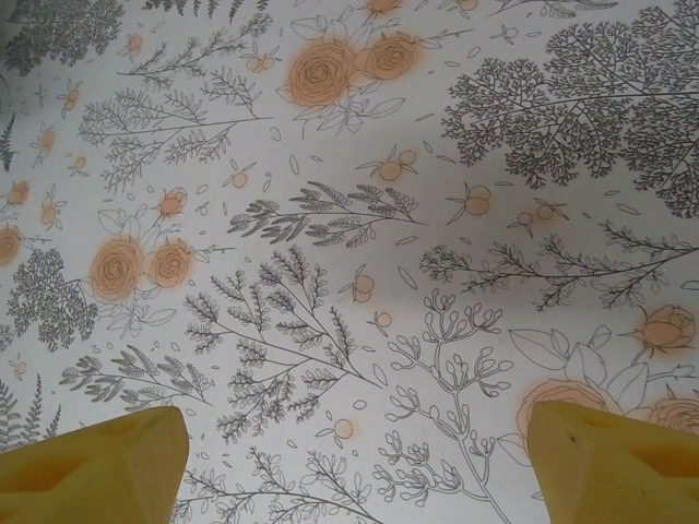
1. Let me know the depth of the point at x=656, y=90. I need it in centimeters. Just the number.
18.9
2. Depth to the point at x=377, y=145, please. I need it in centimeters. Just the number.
22.5
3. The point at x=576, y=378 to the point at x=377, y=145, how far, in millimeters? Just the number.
144
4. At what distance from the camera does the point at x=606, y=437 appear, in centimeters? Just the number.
7.2
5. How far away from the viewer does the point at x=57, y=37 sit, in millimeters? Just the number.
329
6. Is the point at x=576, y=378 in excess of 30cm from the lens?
Nope
